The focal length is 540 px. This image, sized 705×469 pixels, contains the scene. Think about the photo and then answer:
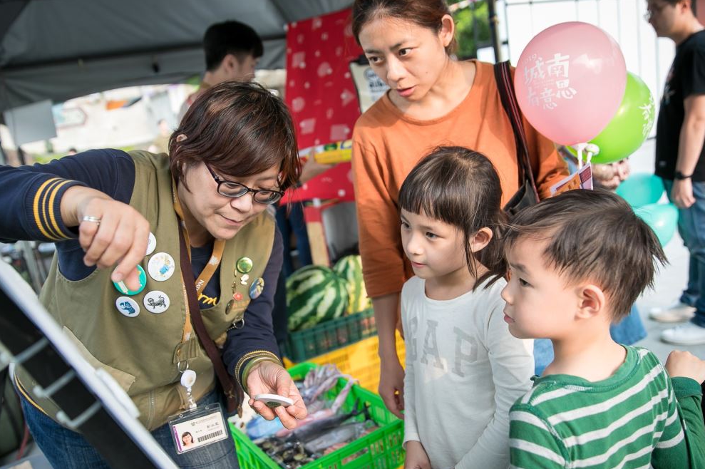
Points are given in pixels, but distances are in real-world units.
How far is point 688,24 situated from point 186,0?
13.6ft

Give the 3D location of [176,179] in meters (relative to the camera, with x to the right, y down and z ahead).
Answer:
(-0.48, -0.15, 1.47)

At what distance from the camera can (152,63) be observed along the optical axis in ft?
19.0

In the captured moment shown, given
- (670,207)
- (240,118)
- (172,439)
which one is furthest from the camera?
(670,207)

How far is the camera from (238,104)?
136cm

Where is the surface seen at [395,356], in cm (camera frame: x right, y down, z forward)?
(15, 43, 191)

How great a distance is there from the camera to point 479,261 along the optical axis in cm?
159

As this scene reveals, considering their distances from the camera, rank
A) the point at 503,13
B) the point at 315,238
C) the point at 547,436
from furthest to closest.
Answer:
the point at 503,13, the point at 315,238, the point at 547,436

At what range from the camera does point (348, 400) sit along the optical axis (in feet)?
8.57

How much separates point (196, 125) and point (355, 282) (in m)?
2.48

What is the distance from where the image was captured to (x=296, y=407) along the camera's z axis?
141cm

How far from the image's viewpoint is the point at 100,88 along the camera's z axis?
607 cm

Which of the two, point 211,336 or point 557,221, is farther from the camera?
point 211,336

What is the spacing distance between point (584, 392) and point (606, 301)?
0.65ft

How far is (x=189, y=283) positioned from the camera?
146 centimetres

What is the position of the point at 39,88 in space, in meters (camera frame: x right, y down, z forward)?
(-3.27, -1.53, 5.60)

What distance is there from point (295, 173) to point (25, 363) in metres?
0.94

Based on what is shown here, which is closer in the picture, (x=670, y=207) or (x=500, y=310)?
(x=500, y=310)

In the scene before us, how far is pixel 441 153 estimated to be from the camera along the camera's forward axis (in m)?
1.59

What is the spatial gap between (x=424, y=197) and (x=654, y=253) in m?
0.59

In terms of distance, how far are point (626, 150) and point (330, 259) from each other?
269 cm

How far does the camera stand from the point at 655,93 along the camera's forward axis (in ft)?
45.8

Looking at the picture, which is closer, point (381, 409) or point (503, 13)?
point (381, 409)
